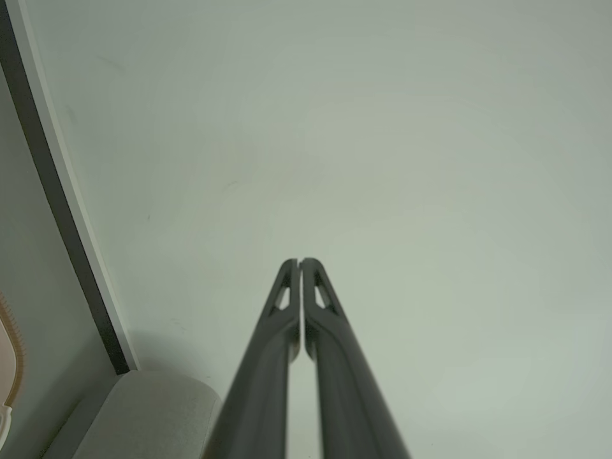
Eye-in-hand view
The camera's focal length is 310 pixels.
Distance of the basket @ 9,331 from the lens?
14.1 inches
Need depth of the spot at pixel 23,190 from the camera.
21.2 inches
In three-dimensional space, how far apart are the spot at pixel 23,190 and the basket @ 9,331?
12.1 inches
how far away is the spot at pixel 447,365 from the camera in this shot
32.3 inches
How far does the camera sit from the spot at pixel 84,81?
20.1 inches
